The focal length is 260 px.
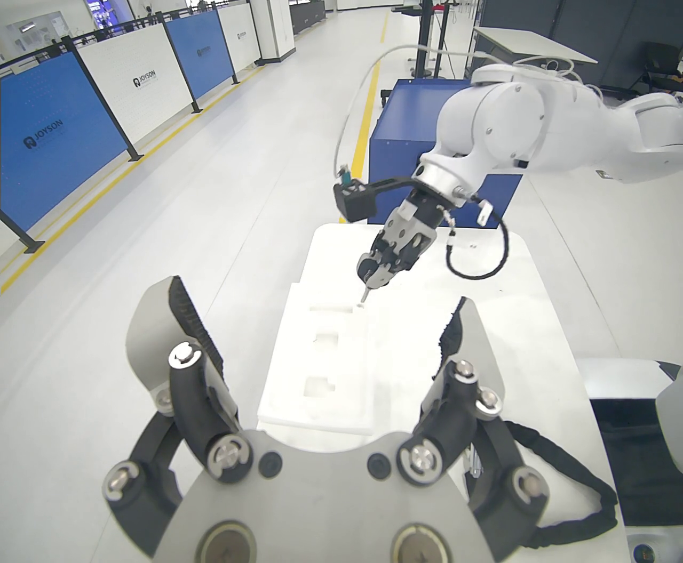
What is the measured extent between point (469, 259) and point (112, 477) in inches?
29.88

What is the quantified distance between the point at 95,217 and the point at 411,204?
2.825 meters

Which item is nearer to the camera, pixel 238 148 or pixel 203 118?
pixel 238 148

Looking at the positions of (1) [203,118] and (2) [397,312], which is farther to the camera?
(1) [203,118]

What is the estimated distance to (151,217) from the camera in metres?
2.018

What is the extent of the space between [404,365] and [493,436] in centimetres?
46.2

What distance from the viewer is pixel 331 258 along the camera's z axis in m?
0.720

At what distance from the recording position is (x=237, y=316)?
1348mm

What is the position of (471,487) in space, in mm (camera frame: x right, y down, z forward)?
(215, 299, 360)

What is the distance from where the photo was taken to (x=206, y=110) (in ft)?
11.922

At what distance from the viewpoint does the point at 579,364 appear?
0.727 m

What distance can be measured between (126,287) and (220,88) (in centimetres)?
436.3

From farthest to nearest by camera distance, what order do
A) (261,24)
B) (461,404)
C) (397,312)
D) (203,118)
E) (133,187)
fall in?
(261,24) > (203,118) > (133,187) > (397,312) > (461,404)

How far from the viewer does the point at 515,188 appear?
670mm

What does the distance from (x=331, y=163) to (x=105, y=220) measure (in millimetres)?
2002

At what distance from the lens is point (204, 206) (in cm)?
203.9

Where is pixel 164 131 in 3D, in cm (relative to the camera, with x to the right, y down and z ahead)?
(-214.2, -202.3, 322.1)

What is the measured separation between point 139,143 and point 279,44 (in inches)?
152.36

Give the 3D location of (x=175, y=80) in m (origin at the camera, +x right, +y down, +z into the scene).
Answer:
(-1.988, -2.693, 3.150)

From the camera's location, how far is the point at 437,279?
0.642m

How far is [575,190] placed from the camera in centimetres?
178.3

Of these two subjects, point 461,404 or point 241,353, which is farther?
point 241,353

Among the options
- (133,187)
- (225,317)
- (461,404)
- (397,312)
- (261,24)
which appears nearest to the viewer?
(461,404)
